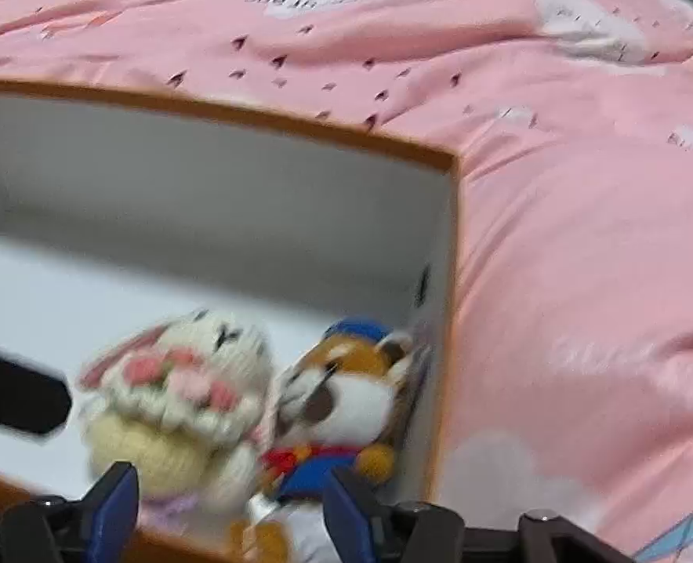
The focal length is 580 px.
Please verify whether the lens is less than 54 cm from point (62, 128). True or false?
True.
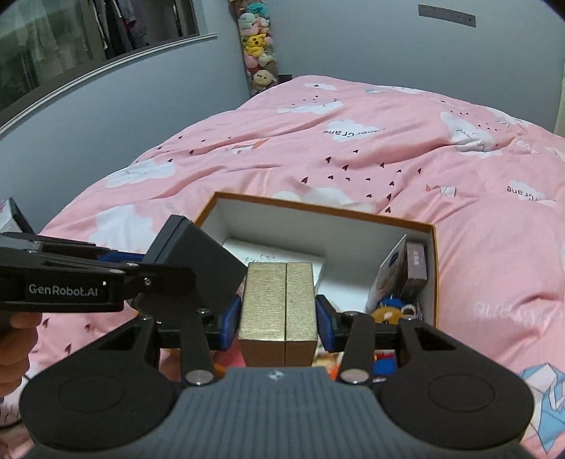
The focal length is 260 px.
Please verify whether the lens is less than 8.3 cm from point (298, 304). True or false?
False.
